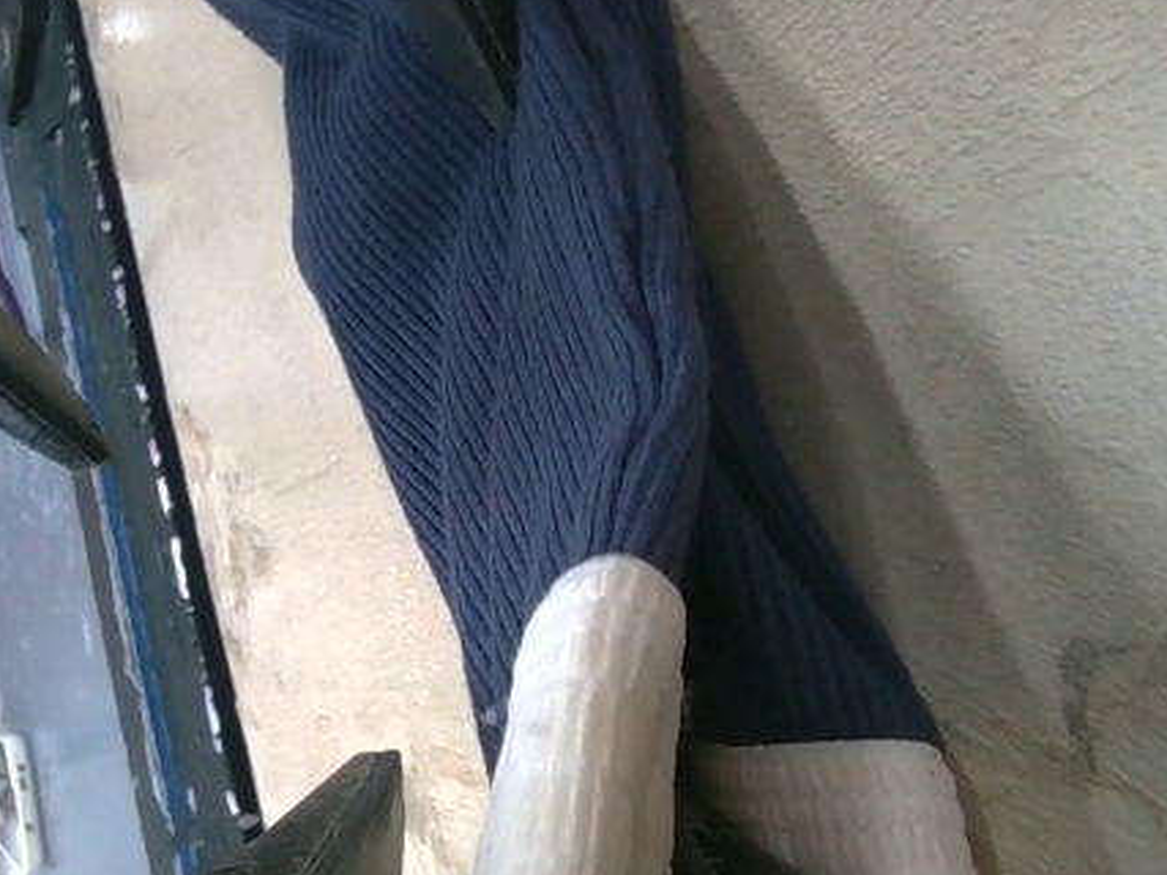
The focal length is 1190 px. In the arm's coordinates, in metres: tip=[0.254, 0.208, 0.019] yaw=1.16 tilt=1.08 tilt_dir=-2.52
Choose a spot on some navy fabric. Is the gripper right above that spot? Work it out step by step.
Navy fabric: pixel (517, 299)
Spot straight below the gripper: (631, 731)
Gap right in the picture ≈ -0.001 m
Gap up in the picture ≈ 0.057 m
Picture right, in the arm's axes = (cos(yaw), sin(yaw)) = (cos(1.16), sin(1.16)) = (0.399, 0.917)
Picture up, in the arm's axes = (-sin(yaw), cos(yaw)) = (-0.917, 0.399)
Move = gap right * picture right + gap up * picture up = -0.001 * (0.399, 0.917) + 0.057 * (-0.917, 0.399) = (-0.053, 0.022) m
Goal = tip + move = (0.254, 0.208) + (-0.053, 0.022) = (0.201, 0.230) m
Length of the move = sqrt((-0.053)^2 + 0.022^2) = 0.057 m
Lined up (within 0.02 m)? 0.057 >= 0.02, so no
